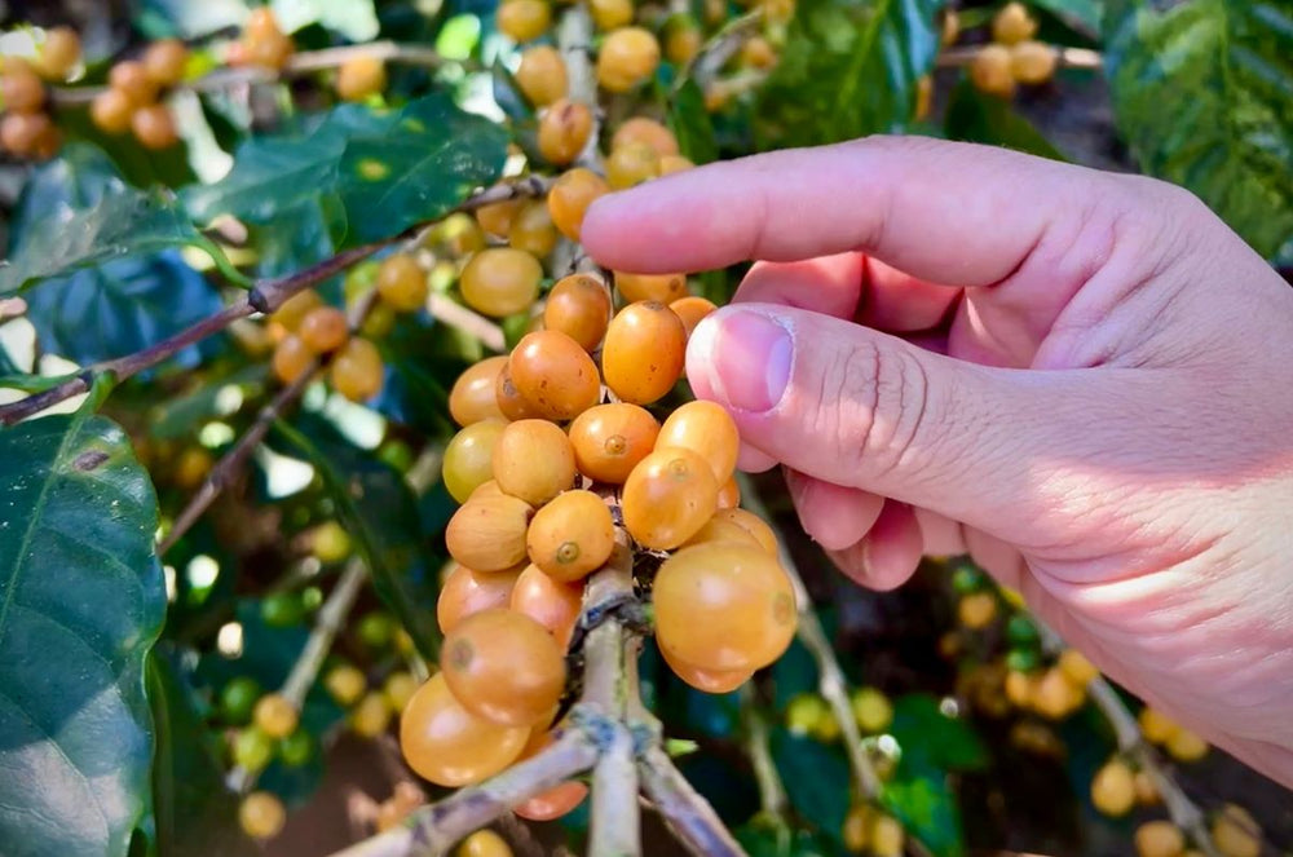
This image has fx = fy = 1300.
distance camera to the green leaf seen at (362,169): 20.0 centimeters
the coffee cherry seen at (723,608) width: 1.5 centimeters
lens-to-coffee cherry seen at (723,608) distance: 13.3 centimeters
